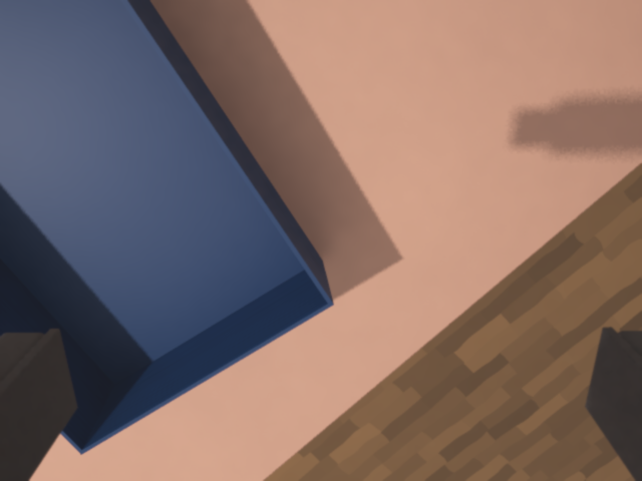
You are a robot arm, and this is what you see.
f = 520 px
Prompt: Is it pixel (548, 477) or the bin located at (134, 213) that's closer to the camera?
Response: the bin located at (134, 213)

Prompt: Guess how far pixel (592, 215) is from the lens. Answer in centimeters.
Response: Estimated at 124.4 centimeters.

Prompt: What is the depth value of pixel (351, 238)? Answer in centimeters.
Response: 34.2 centimeters, roughly.

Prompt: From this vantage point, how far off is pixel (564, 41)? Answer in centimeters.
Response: The depth is 31.4 centimeters.

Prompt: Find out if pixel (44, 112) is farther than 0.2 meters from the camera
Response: Yes

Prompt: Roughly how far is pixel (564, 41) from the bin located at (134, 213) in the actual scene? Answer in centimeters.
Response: Estimated: 28.1 centimeters.

